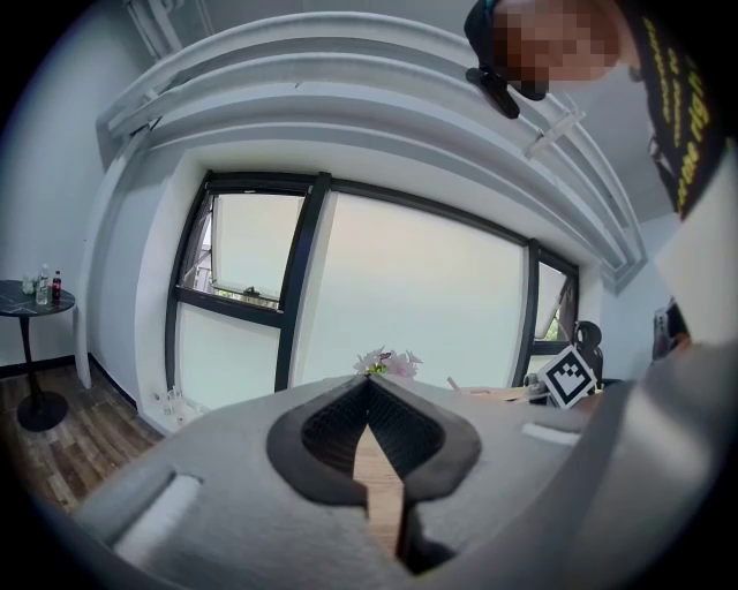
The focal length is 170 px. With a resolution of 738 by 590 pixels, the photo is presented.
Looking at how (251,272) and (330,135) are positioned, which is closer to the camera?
(330,135)

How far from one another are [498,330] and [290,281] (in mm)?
1440

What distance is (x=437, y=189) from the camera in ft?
3.002

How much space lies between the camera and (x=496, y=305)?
112.0 centimetres

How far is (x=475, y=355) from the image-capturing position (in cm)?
108.5

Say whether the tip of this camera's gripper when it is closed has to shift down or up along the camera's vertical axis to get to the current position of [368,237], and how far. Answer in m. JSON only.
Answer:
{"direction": "up", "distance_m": 0.392}

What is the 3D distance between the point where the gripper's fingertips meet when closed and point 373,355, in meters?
0.405

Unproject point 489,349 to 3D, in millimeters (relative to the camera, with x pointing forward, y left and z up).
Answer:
(1101, -873, -417)

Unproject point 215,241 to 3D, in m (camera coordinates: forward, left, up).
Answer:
(1.041, 1.182, 0.395)

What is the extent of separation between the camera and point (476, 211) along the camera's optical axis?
3.368 ft

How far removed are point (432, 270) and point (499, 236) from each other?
26.54 inches

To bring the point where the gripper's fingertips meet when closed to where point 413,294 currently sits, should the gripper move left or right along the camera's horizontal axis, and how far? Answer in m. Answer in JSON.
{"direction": "right", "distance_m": 0.256}

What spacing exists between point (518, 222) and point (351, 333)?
1387mm

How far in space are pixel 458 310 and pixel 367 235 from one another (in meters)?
0.765

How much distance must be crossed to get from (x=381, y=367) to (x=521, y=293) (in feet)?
4.599

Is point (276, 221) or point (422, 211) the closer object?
point (276, 221)

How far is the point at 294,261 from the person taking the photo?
86.9cm

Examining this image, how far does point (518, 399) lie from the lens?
1.869 ft

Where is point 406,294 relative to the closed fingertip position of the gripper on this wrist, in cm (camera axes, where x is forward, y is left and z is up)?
(93.5, -21.2, 4.5)

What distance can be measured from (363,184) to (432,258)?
64.4 centimetres

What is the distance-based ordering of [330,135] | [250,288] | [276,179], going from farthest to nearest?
[250,288], [276,179], [330,135]

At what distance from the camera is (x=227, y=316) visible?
0.883m

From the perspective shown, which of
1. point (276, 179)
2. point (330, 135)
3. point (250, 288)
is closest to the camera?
point (330, 135)

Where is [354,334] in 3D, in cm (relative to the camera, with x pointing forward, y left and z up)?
(100.2, 9.2, -24.5)

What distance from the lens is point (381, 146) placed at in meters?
0.716

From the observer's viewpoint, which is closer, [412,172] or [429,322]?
[412,172]

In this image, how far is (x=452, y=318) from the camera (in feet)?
3.522
